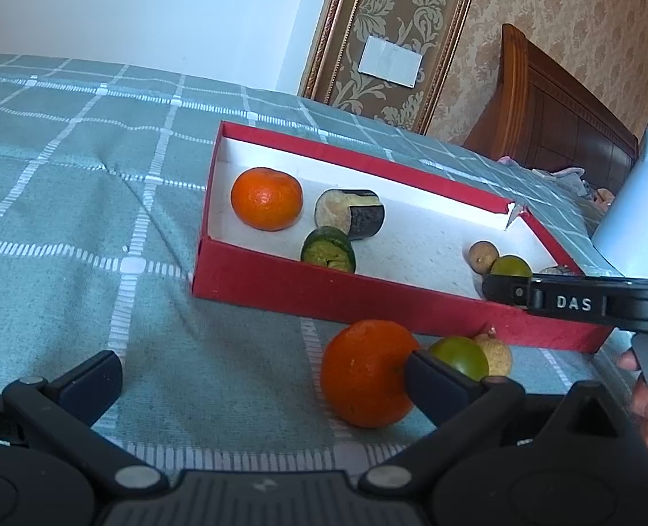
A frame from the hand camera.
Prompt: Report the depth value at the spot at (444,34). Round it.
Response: 93 cm

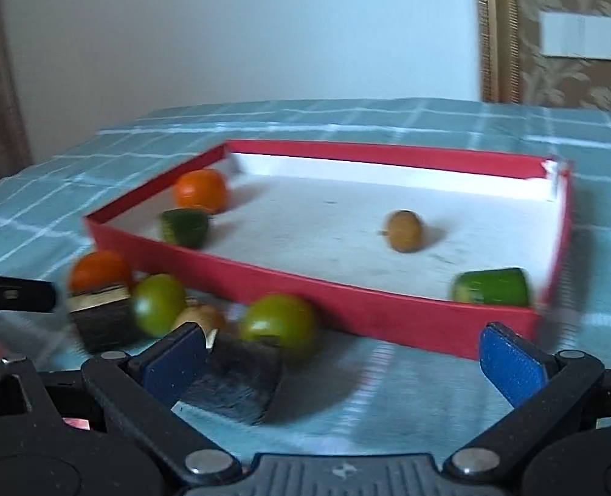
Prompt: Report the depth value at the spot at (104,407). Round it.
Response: 8 cm

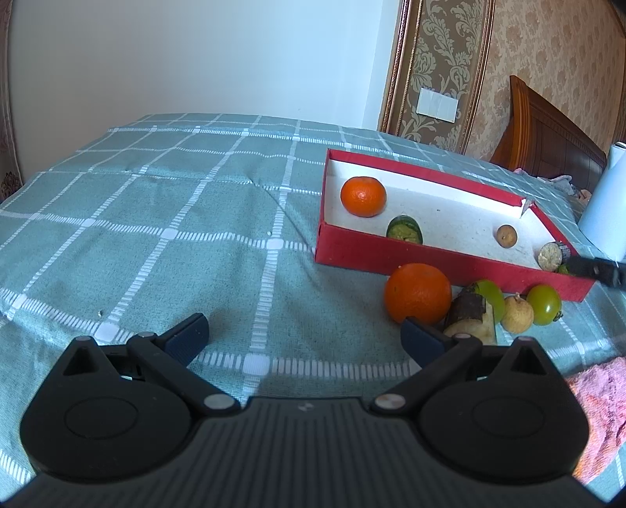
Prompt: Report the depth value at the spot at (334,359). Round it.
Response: 15 cm

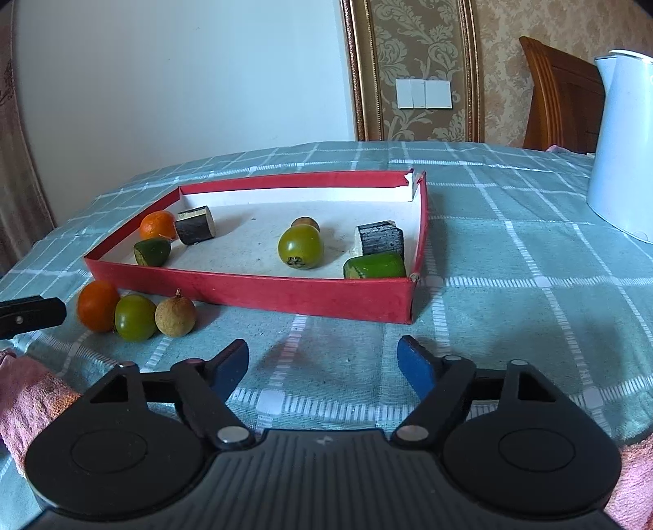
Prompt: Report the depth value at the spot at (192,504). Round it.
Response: 3 cm

